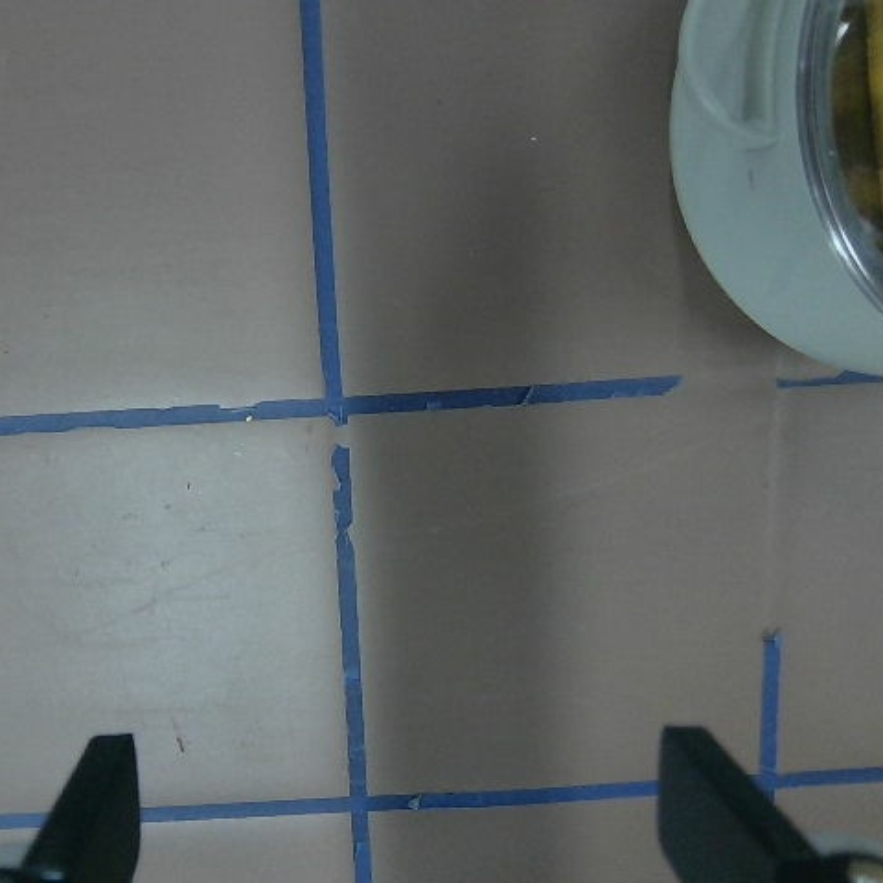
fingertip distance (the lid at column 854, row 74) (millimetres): 370
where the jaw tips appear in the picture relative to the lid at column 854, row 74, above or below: below
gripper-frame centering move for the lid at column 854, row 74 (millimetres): right: 215 / up: 193
